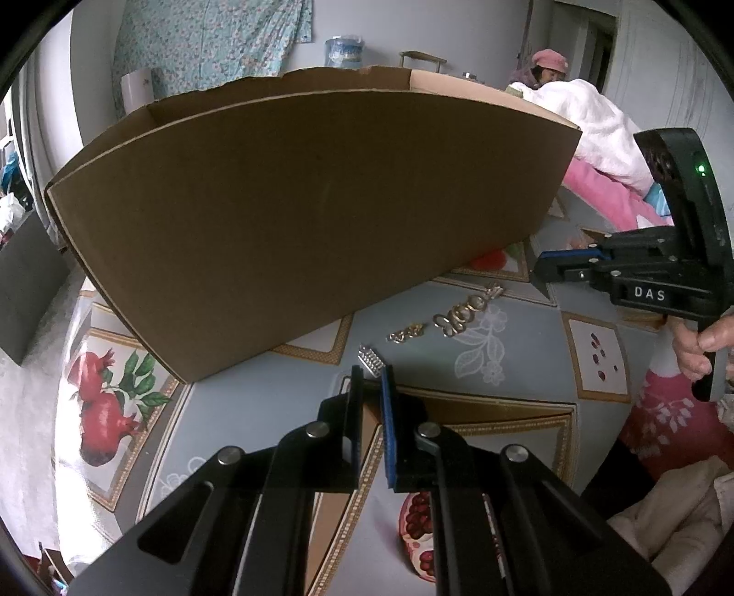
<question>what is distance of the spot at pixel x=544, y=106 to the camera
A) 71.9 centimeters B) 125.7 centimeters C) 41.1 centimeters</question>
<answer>C) 41.1 centimeters</answer>
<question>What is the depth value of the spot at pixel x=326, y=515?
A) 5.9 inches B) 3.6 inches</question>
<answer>B) 3.6 inches</answer>
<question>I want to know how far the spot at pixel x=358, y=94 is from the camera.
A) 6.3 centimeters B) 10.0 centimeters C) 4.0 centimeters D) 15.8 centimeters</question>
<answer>A) 6.3 centimeters</answer>
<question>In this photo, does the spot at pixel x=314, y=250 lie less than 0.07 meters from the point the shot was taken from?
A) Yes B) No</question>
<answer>B) No</answer>
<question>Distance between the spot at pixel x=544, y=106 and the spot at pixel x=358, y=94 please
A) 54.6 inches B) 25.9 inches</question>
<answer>B) 25.9 inches</answer>
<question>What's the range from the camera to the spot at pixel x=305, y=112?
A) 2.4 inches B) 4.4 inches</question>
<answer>A) 2.4 inches</answer>
